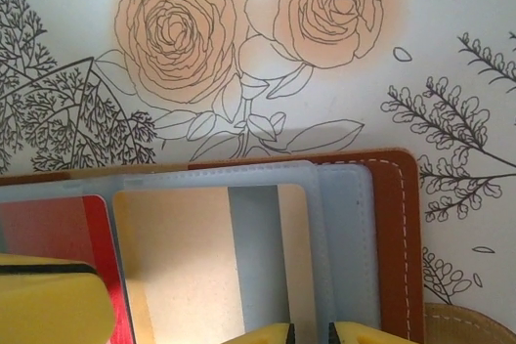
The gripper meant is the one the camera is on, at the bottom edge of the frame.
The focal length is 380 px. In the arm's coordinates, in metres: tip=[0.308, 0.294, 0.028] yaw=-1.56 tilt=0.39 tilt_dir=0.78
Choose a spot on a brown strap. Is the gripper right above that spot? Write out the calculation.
Brown strap: at (459, 331)
Going straight down, the gripper lands at: (314, 336)
Error right in the image ≈ 0.035 m
Error up in the image ≈ 0.001 m
Image right, in the arm's axes = (cos(yaw), sin(yaw)) = (cos(-1.56), sin(-1.56)) = (0.011, -1.000)
Image up, in the arm's axes = (-sin(yaw), cos(yaw)) = (1.000, 0.011)
Move = error right × image right + error up × image up = 0.035 × (0.011, -1.000) + 0.001 × (1.000, 0.011) = (0.001, -0.035) m
New position = tip + move = (0.308, 0.294) + (0.001, -0.035) = (0.309, 0.259) m
Length of the move = √(0.001² + (-0.035)²) = 0.035 m
Lined up (within 0.02 m)? 0.035 ≥ 0.02, so no
